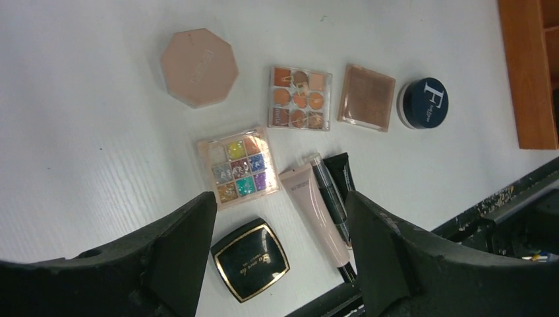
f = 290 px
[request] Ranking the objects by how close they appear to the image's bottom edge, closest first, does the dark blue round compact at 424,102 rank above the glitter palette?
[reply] no
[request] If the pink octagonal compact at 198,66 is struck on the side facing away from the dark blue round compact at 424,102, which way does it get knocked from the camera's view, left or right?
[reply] right
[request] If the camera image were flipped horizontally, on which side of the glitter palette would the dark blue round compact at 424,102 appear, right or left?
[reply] left
